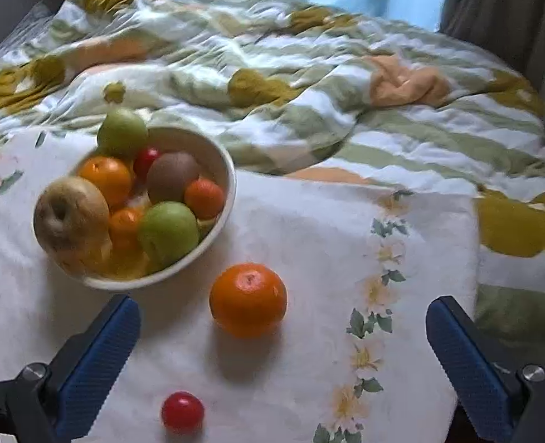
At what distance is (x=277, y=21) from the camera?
939mm

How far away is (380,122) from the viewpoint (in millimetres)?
699

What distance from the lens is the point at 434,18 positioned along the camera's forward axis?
1.12 meters

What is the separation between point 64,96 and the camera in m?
0.77

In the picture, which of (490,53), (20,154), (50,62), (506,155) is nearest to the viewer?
(20,154)

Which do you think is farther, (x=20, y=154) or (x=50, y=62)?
(x=50, y=62)

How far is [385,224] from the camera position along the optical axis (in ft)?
1.05

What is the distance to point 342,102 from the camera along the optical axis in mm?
664

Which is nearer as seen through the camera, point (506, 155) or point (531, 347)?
point (531, 347)

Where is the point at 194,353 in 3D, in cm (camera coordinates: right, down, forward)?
(-6.2, 10.6, 25.5)

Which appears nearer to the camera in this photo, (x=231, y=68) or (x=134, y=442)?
(x=134, y=442)

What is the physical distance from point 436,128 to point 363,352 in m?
0.60

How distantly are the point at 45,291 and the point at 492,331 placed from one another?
0.54 meters

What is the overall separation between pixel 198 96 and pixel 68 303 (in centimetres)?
58.3

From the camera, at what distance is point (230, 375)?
0.801 feet

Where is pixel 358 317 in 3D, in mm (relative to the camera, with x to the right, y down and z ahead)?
(69, 79, 267)

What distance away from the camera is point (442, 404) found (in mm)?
209

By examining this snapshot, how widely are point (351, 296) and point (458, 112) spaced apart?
636mm

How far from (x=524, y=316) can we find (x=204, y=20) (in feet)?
3.36

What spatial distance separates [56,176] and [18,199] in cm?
6.3

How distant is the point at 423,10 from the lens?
1114 millimetres

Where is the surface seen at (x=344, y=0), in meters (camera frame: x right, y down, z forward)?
(0.296, -0.920, 1.190)

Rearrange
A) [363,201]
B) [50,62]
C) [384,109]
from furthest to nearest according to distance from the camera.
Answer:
[50,62] > [384,109] > [363,201]
